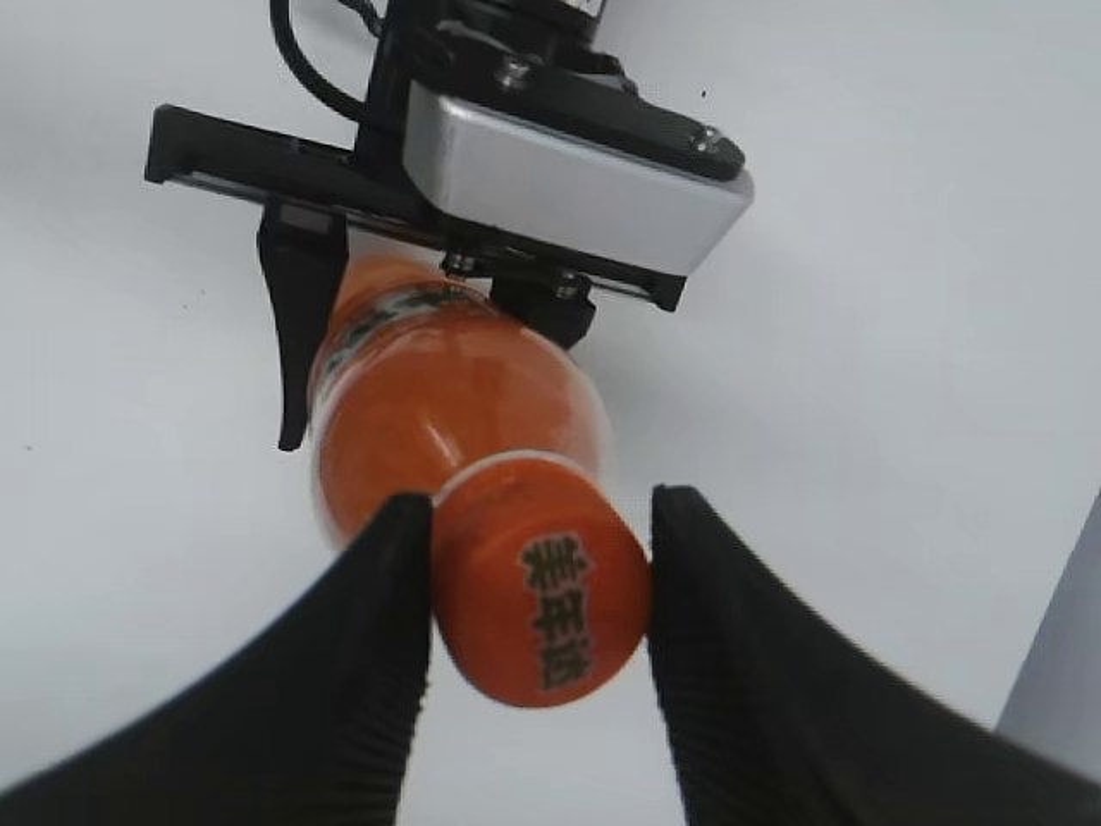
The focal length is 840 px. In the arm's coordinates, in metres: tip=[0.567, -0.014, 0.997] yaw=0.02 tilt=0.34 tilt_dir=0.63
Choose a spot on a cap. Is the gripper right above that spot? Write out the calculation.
Cap: pixel (542, 610)
Spot straight below the gripper: (546, 560)
Gap right in the image ≈ -0.004 m
Gap up in the image ≈ -0.002 m
Image right, in the arm's axes = (cos(yaw), sin(yaw)) = (cos(0.02), sin(0.02)) = (1.000, 0.020)
Image up, in the arm's axes = (-sin(yaw), cos(yaw)) = (-0.020, 1.000)
Move = gap right · image right + gap up · image up = -0.004 · (1.000, 0.020) + (-0.002) · (-0.020, 1.000) = (-0.004, -0.002) m
Goal = tip + move = (0.567, -0.014) + (-0.004, -0.002) = (0.563, -0.016) m
Distance to move = √((-0.004)² + (-0.002)²) = 0.004 m
Lined up (within 0.02 m)? 0.004 < 0.02, so yes
